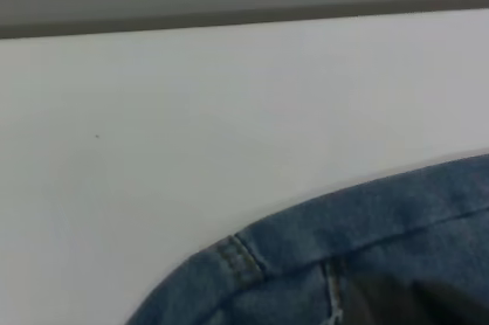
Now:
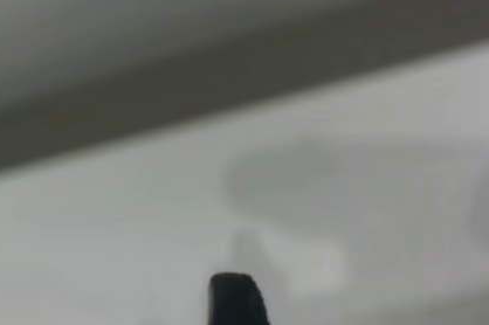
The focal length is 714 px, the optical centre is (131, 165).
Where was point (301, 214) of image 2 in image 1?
[9, 142]
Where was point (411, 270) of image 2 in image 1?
[80, 193]
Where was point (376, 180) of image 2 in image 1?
[70, 127]
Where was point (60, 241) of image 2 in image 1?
out of view
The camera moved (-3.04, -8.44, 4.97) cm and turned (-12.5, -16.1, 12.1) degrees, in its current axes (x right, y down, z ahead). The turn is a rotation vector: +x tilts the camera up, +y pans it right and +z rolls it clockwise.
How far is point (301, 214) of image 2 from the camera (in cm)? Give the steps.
Match in image 1: (9, 142)
Lens distortion: small
With the camera's turn undone = (9, 142) rotated by (12.5, 16.1, -12.1) degrees = (191, -11)
Parallax in y = -11 - 214 = -225 px
Pixels from centre = -11 - 165 = -176 px
Depth = (focal length × move down - pixels from centre × move ahead) / parallax = (714 × (-8.44) - (-176) × 4.97) / (-225) = (-6026.16 - (-874.72)) / (-225) = -5151.44 / (-225) = 22.9 cm
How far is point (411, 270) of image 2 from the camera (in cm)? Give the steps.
Match in image 1: (80, 193)
Lens distortion: small
With the camera's turn undone = (80, 193) rotated by (12.5, 16.1, -12.1) degrees = (273, 24)
Parallax in y = 24 - 270 = -246 px
Pixels from centre = 24 - 165 = -141 px
Depth = (focal length × move down - pixels from centre × move ahead) / parallax = (714 × (-8.44) - (-141) × 4.97) / (-246) = (-6026.16 - (-700.77)) / (-246) = -5325.39 / (-246) = 21.6 cm
